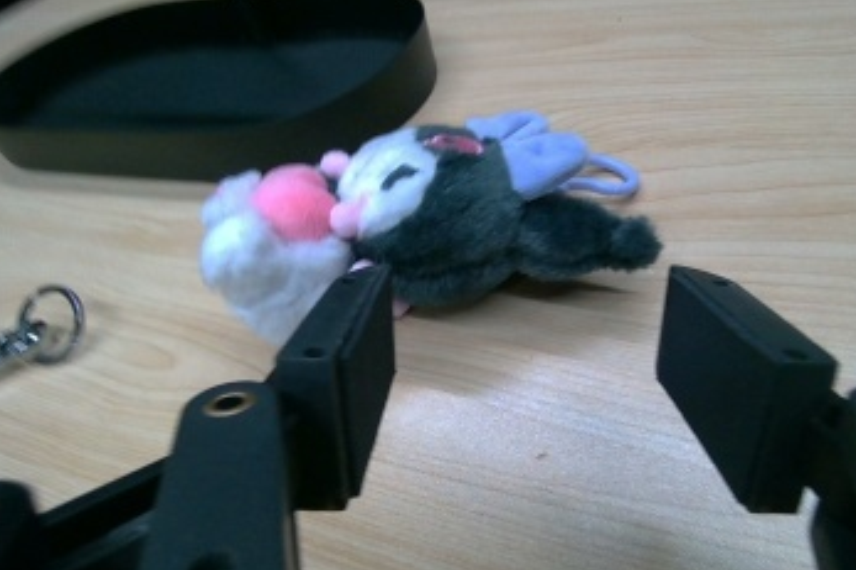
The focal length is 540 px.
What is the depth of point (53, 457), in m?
0.170
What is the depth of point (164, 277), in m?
0.220
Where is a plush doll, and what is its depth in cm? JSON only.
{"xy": [455, 210], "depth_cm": 15.5}
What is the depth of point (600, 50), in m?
0.276
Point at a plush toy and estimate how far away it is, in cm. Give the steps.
Pixel: (275, 255)
Edges: (222, 291), (327, 187)
Span in the image = sqrt((327 - 222)^2 + (291 - 187)^2) = 148 px
Physical span: about 4.4 cm
Depth = focal length * physical span / span in the image = 540 * 4.4 / 148 = 16.1 cm
